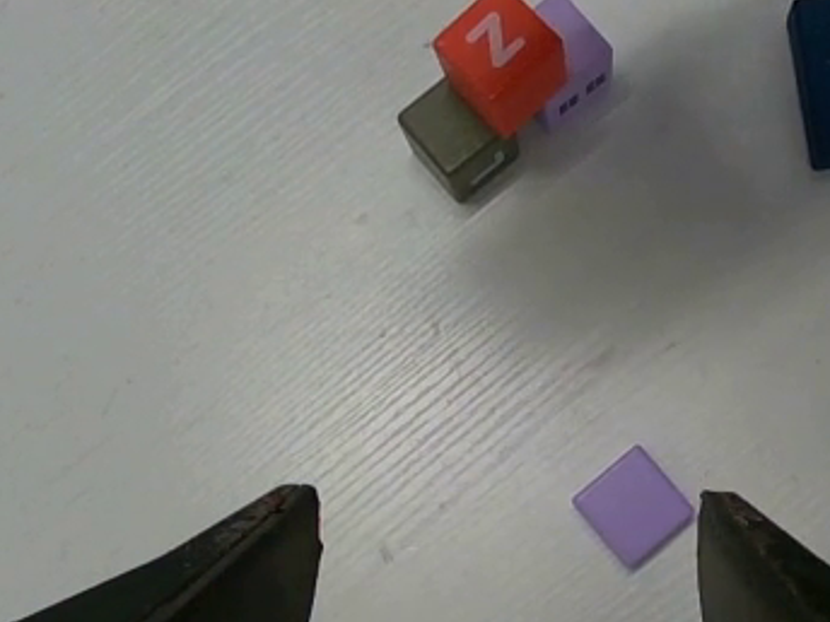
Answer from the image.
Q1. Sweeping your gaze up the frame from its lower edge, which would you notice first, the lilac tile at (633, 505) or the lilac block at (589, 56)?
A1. The lilac tile.

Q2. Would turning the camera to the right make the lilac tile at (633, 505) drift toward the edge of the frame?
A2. No.

